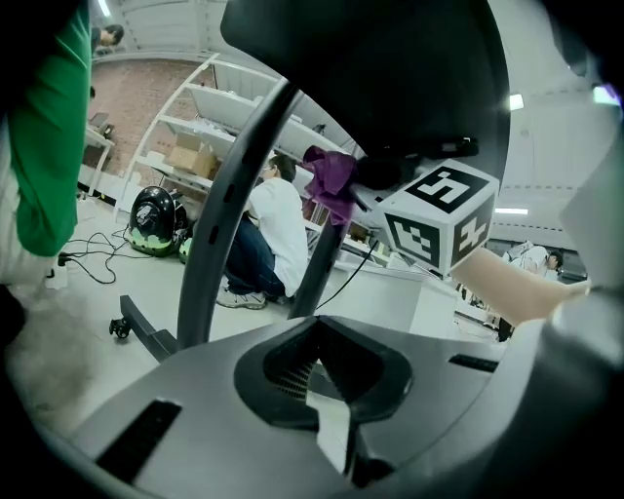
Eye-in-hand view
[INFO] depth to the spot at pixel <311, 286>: 10.9 in
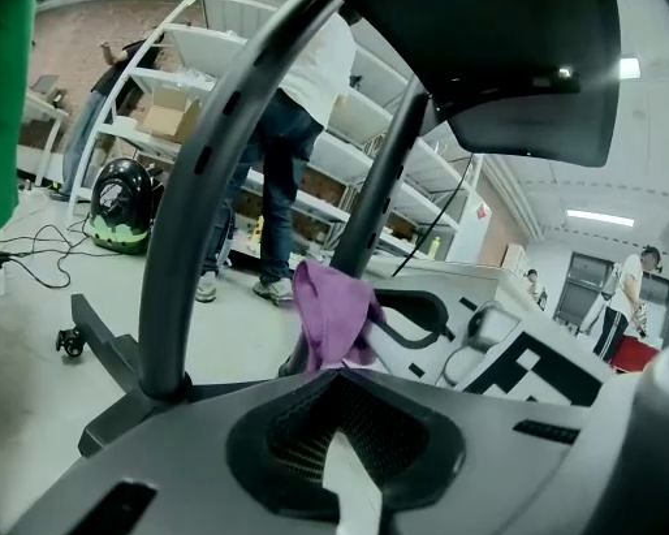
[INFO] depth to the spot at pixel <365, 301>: 6.3 in
